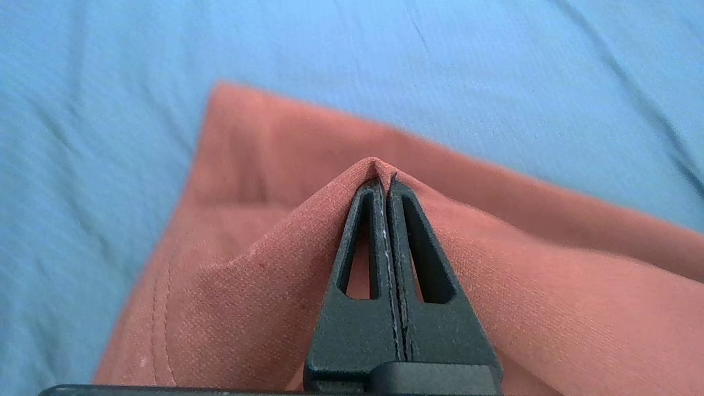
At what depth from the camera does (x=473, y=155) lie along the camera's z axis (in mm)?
242

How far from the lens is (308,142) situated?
0.221 m

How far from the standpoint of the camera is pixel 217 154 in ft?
0.703

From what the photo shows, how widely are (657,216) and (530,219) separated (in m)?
0.093

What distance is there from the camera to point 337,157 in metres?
0.219

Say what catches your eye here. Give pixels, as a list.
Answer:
- garment (247, 275)

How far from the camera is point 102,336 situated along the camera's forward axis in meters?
0.167

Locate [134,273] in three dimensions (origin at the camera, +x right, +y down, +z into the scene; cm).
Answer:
(-11.2, 3.6, 18.2)

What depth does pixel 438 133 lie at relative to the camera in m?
0.247

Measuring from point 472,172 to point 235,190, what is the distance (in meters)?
0.147

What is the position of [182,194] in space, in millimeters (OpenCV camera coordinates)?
(-97, -5, 202)

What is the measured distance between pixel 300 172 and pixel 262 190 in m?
0.025

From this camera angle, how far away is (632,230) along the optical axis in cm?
21.6

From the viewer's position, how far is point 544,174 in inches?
9.54

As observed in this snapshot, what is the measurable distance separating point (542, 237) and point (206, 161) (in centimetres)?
20.8
